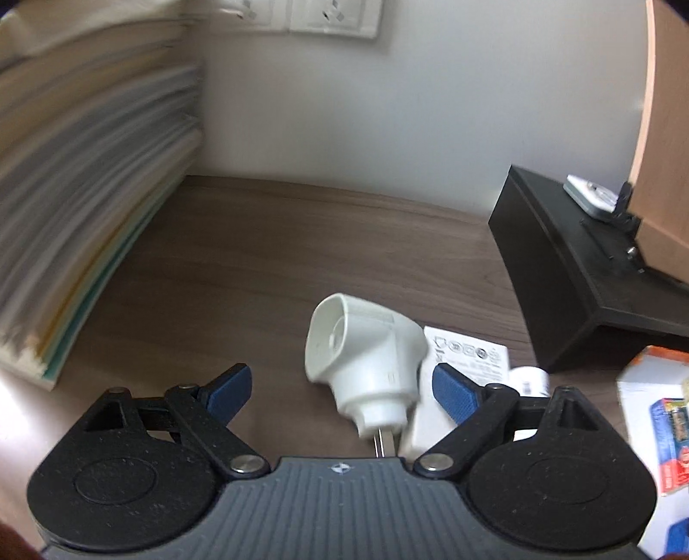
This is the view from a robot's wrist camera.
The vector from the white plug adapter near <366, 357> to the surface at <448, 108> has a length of 26.5cm.
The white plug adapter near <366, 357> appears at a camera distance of 14.4cm.
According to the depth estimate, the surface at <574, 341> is 17.3cm from the camera.
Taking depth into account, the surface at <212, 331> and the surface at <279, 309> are 4.8cm apart.
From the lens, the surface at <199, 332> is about 19.4cm away.
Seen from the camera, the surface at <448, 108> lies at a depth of 26.9cm.
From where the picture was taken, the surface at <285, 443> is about 15.5cm away.
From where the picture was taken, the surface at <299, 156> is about 32.3cm away.
